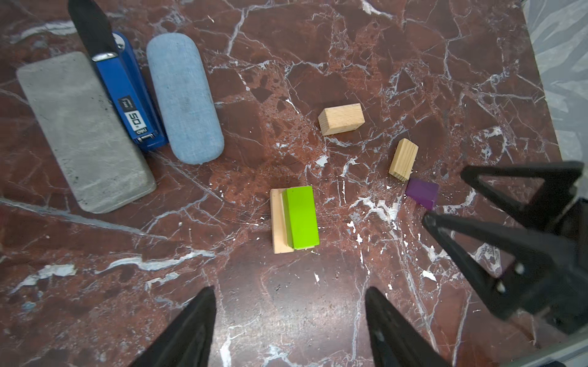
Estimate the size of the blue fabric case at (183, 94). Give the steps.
Actual size ≈ 15.8 cm
Opposite edges: (166, 33), (202, 162)
Size in the image = sqrt((202 - 166)^2 + (162 - 33)^2) = 134 px
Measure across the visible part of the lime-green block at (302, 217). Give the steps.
Actual size ≈ 3.3 cm
Opposite edges: (285, 219), (316, 216)
Size in the image = sqrt((316 - 285)^2 + (219 - 216)^2) = 31 px
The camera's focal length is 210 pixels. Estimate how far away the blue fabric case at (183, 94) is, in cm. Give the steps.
Depth = focal length * actual size / size in the image = 210 * 15.8 / 134 = 24.8 cm
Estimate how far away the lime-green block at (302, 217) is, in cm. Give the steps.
Depth = focal length * actual size / size in the image = 210 * 3.3 / 31 = 22.4 cm
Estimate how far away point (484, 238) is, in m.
0.144
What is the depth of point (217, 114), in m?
0.289
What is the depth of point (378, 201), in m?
0.329
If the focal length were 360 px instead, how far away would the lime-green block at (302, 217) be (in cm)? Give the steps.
Depth = focal length * actual size / size in the image = 360 * 3.3 / 31 = 38.3 cm
